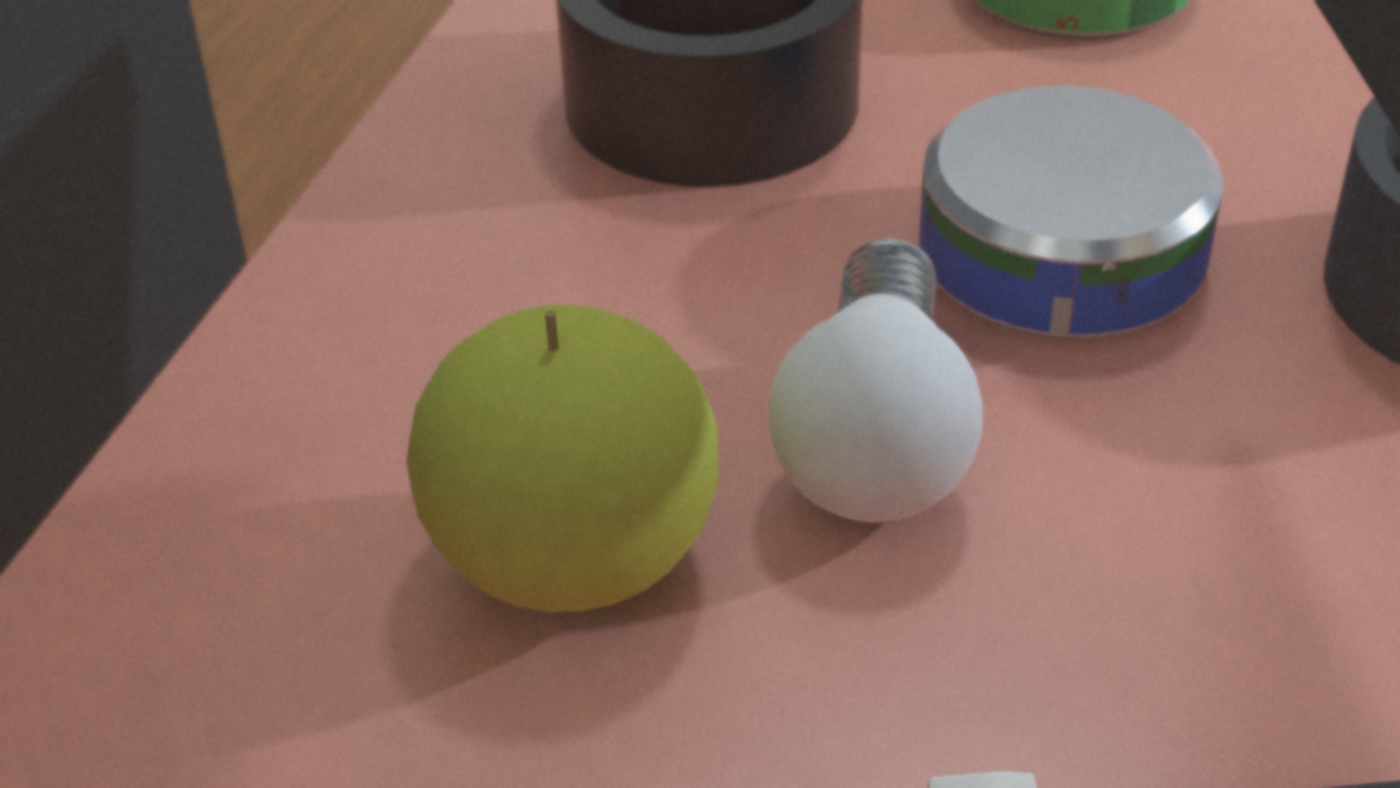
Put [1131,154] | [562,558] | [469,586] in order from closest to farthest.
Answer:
[562,558], [469,586], [1131,154]

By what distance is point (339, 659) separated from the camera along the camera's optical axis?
1.572 ft

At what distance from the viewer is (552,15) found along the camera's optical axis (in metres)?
0.702

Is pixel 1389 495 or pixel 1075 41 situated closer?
pixel 1389 495

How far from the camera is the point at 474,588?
496 millimetres

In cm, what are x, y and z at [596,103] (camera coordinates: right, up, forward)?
(-3.2, 9.1, 61.9)

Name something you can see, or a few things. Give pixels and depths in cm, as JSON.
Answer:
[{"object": "bulb", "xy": [877, 395], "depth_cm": 47.4}]

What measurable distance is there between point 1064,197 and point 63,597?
28.8cm

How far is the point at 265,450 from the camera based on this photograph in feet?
1.758

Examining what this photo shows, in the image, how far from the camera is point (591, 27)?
60.3 centimetres

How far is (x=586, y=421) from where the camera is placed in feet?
1.462

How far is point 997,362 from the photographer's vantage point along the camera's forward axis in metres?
0.555

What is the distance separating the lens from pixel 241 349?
568mm

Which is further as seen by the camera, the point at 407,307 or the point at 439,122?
the point at 439,122

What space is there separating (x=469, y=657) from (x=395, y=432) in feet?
0.280

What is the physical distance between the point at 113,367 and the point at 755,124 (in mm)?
433

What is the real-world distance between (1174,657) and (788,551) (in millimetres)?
98

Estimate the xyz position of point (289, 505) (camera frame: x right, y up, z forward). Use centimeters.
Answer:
(-10.8, -2.9, 52.0)
